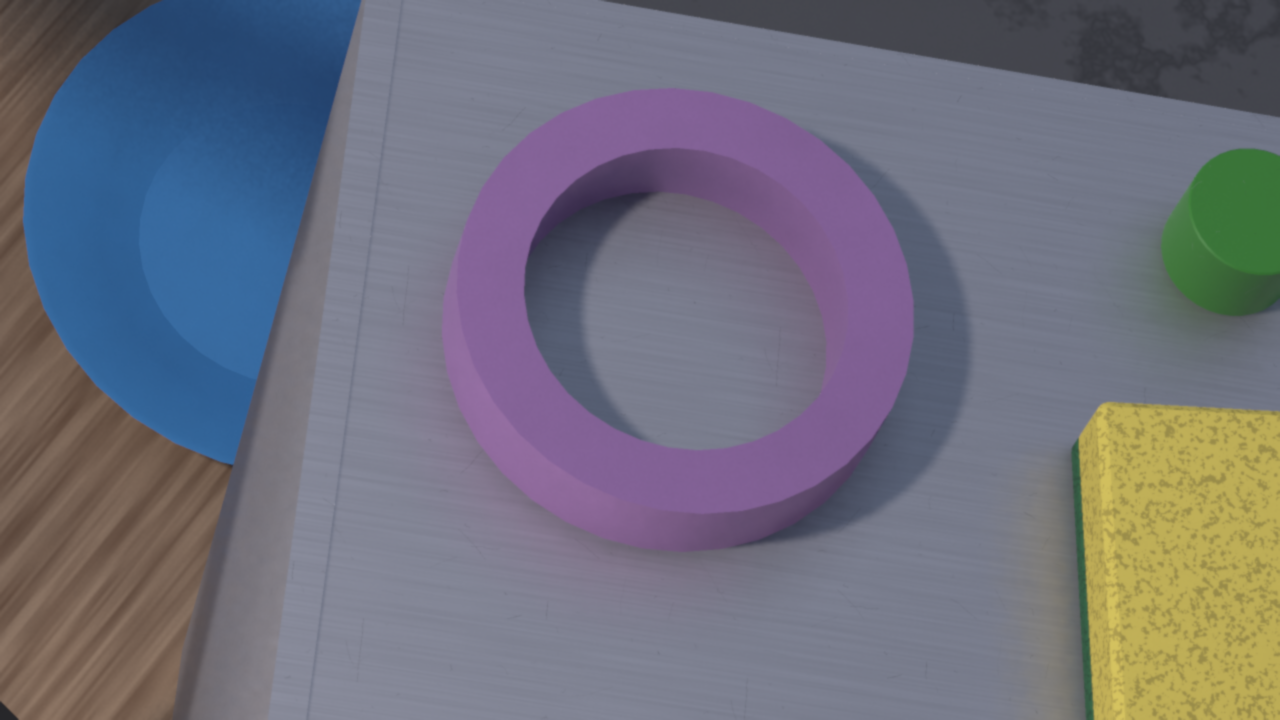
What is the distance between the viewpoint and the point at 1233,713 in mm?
1138

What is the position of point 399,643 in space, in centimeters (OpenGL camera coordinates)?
(-5.4, -6.4, -113.7)

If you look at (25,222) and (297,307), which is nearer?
(297,307)

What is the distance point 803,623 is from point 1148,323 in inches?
4.66

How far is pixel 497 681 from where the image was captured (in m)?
1.14

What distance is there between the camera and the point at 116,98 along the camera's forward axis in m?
1.69

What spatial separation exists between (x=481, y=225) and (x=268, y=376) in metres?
0.22

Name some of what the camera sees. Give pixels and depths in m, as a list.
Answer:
- cylinder (1228, 234): 1.188 m

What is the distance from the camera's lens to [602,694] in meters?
1.14

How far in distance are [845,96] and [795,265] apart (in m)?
0.05

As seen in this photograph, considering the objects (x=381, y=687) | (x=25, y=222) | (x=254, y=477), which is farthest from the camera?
(x=25, y=222)

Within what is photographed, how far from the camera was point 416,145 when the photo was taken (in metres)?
1.19

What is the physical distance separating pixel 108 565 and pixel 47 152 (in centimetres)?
14.1

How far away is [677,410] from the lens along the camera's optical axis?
117.2 centimetres

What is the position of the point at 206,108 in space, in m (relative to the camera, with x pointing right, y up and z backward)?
(-0.147, 0.085, -1.701)

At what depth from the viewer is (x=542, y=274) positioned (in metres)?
1.18

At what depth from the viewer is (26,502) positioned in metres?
1.64

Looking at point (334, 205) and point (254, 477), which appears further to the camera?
point (254, 477)
